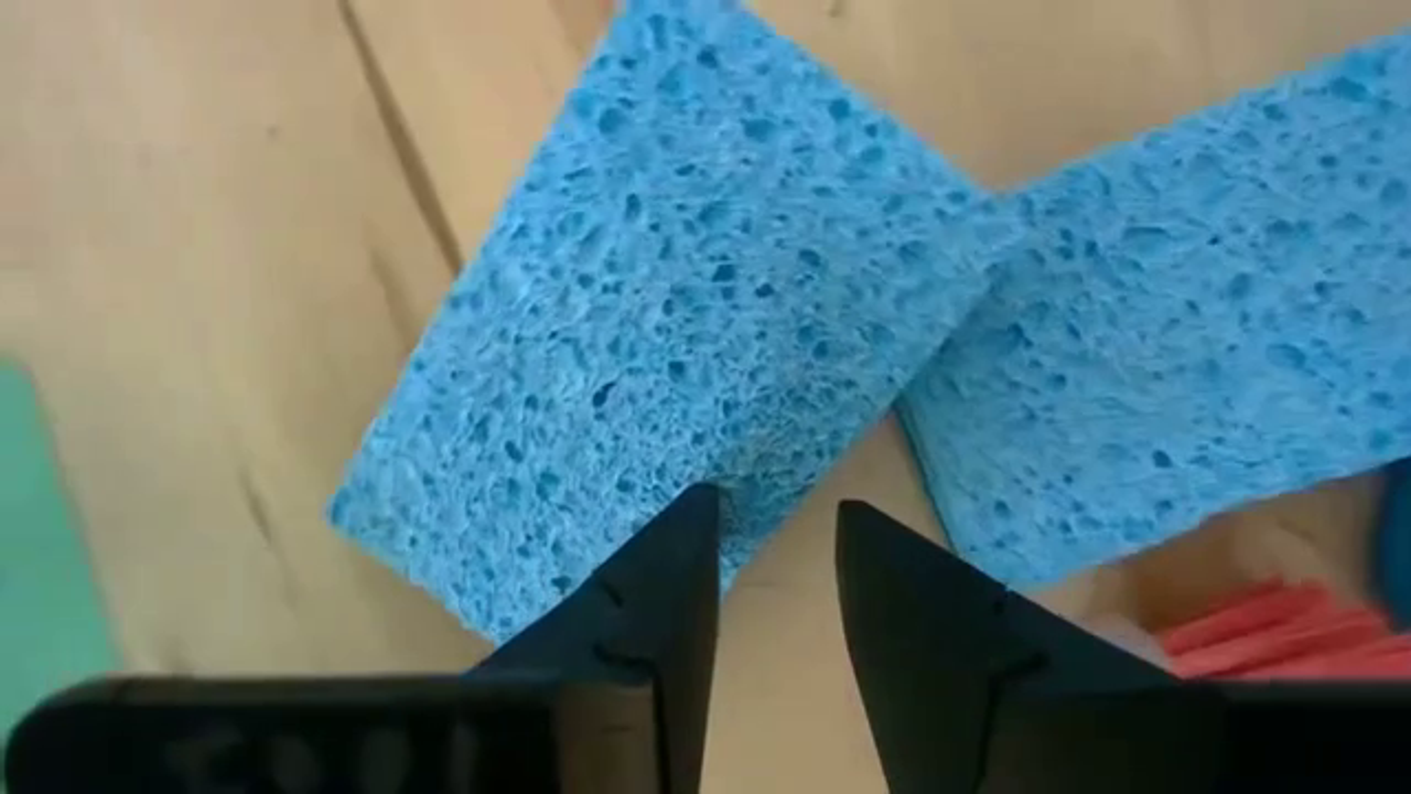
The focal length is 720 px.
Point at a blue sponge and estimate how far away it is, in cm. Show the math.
Pixel: (1169, 378)
Edge pixels: (1125, 144), (1253, 494)
Size in the image = sqrt((1253 - 1125)**2 + (494 - 144)**2) = 373 px
Actual size ~ 5.7 cm
Depth = focal length * actual size / size in the image = 720 * 5.7 / 373 = 11.0 cm
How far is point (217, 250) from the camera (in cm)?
13.1
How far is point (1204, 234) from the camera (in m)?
0.11
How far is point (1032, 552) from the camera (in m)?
0.12
